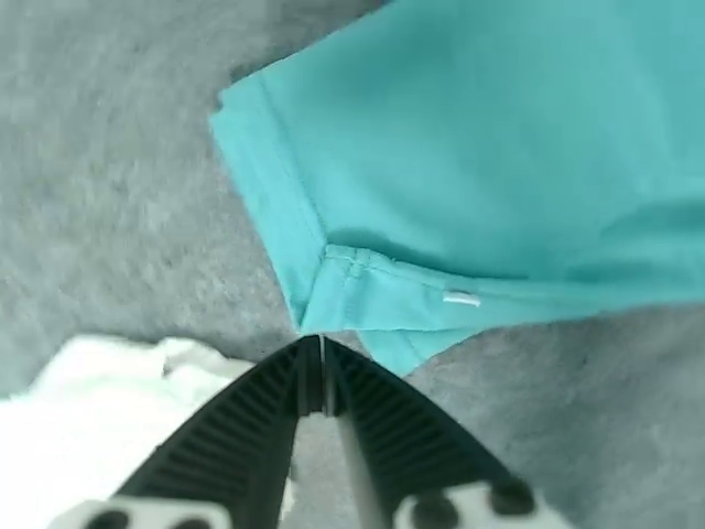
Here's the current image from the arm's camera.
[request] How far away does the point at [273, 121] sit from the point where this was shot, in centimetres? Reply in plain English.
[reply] The estimated depth of the point at [273, 121] from the camera is 20.7 cm.
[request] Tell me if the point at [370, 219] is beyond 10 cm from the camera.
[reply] yes
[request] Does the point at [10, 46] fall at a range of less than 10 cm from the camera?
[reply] no
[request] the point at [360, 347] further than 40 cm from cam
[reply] no
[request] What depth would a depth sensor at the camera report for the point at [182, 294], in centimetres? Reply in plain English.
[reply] Along the camera's viewing axis, the point at [182, 294] is 23.0 cm out.
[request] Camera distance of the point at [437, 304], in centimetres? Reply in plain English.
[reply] Measured from the camera, the point at [437, 304] is 21.9 cm away.
